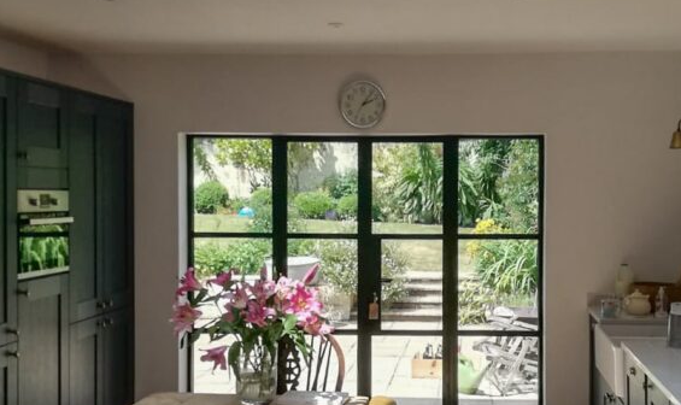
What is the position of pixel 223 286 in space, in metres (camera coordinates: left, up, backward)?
(0.46, -0.33, -3.72)

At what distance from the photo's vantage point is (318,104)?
634cm

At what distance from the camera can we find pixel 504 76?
628 cm

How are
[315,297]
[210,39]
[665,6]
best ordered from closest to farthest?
1. [315,297]
2. [665,6]
3. [210,39]

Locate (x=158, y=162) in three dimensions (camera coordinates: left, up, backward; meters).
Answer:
(1.23, 0.27, -6.39)

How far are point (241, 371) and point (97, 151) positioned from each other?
245 cm

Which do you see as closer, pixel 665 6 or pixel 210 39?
pixel 665 6

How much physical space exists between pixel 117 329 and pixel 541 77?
126 inches

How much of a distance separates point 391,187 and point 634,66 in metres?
1.78

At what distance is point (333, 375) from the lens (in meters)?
6.50

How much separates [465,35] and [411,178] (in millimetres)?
1306

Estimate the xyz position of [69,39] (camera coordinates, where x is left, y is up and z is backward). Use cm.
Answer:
(166, 100, -571)

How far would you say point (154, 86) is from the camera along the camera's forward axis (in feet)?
20.9

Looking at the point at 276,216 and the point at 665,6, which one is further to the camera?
the point at 276,216

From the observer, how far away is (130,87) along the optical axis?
6.38 meters

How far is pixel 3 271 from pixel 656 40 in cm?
399

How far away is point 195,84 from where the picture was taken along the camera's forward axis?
6373mm

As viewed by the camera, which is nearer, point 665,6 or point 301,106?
point 665,6

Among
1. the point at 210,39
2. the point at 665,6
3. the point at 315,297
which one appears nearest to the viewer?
the point at 315,297

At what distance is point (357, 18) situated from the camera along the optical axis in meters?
5.00

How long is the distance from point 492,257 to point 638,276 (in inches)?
37.3

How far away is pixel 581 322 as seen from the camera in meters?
6.28

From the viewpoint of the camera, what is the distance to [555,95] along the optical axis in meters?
6.27
